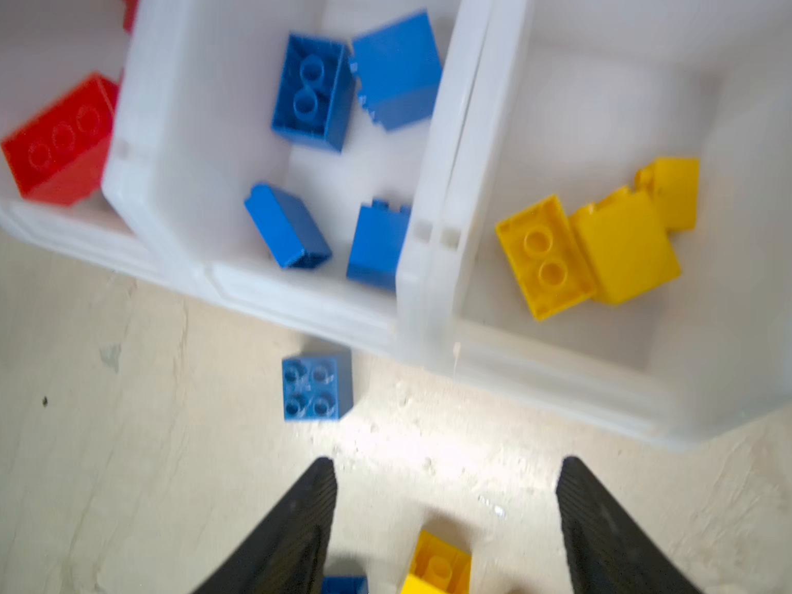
Input: Were the wrist camera rolled upside down about its lens axis, would the yellow lego at (x=554, y=276) show up to the right or left of the blue brick at (x=313, y=104)?
Output: left
Input: Trimming a strip off just one side edge, which side, right or left, would you crop to cut out the blue brick at (x=313, y=104) but keep the yellow lego at (x=554, y=276)?
Output: left
